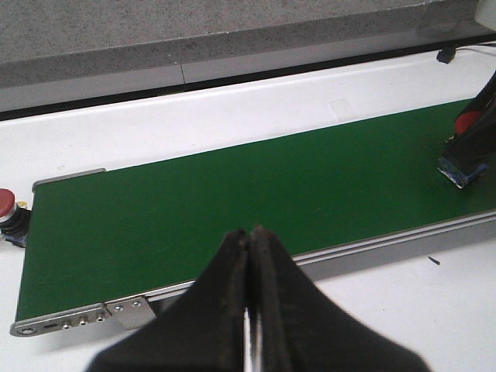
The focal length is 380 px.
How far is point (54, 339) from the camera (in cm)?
37.7
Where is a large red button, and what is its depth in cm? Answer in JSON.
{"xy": [8, 199], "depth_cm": 39.7}
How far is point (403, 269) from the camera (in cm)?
40.4
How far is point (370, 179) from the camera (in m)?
0.393
